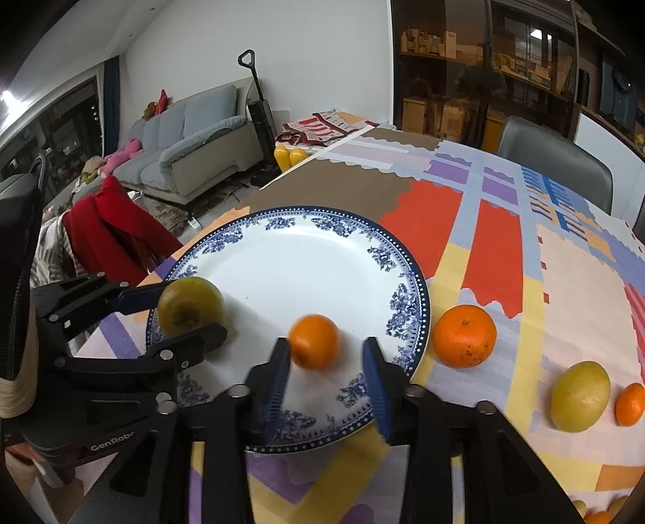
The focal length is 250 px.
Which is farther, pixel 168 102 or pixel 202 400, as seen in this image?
pixel 168 102

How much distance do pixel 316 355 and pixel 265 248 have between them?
128 mm

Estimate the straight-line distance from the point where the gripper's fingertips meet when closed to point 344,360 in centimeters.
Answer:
2.1

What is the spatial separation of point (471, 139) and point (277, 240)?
117.9 cm

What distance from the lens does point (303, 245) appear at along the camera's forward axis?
0.718ft

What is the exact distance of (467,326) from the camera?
12.3cm

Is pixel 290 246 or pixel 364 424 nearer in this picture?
pixel 364 424

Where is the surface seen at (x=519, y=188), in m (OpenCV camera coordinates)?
(0.318, -0.148, 0.298)

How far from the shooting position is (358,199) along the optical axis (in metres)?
0.274

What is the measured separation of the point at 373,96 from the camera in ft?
3.879

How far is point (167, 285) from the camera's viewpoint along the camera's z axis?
153 mm

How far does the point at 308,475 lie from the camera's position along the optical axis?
104 millimetres

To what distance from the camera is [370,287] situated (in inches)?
7.11

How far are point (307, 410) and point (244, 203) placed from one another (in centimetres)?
24.6

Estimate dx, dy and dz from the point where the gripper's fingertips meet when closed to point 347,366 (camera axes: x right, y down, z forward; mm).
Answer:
(11, 15, 11)

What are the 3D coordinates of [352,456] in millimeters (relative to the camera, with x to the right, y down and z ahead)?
(14, 97, 110)

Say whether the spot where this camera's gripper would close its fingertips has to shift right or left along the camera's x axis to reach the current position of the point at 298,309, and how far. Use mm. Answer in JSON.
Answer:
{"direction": "left", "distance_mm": 21}

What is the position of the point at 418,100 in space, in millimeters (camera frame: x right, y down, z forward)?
(438, -846, 908)

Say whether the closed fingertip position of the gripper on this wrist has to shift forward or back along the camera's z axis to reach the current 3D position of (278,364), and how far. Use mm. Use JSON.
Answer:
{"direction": "back", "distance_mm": 37}

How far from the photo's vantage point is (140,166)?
177.1 centimetres

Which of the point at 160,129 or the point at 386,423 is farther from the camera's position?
the point at 160,129

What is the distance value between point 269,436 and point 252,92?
2.035m

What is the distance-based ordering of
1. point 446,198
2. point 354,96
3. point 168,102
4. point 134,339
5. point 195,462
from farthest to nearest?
1. point 168,102
2. point 354,96
3. point 446,198
4. point 134,339
5. point 195,462

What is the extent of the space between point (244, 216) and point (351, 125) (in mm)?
1237

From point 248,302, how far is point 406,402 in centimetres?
14.2

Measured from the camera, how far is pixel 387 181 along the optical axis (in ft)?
0.992

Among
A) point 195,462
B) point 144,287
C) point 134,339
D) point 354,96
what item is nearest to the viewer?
point 195,462
